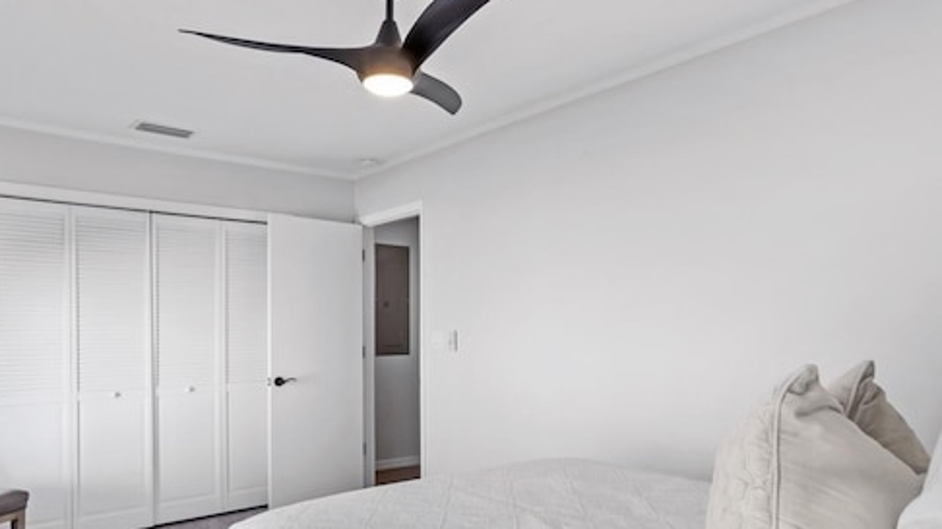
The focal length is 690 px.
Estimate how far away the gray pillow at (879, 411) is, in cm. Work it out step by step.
Edges: (855, 365), (922, 475)
Actual size ≈ 30.3 cm
Size in pixels = √((922 − 855)² + (475 − 365)²) = 129 px
Distance from the camera = focal length × actual size / size in pixels = 690 × 30.3 / 129 = 162.1 cm
